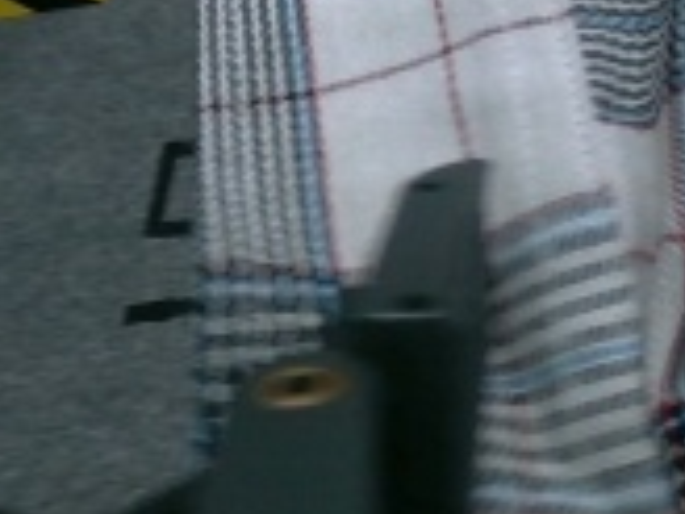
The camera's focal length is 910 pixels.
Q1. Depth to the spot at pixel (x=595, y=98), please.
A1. The depth is 9.7 cm.

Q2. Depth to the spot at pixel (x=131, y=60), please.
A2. The depth is 113.1 cm.

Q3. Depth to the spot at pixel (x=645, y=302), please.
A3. The depth is 8.8 cm.

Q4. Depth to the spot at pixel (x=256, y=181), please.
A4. The depth is 10.8 cm.

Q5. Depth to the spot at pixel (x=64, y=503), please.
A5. The depth is 87.8 cm.

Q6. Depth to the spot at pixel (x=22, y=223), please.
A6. The depth is 105.0 cm.

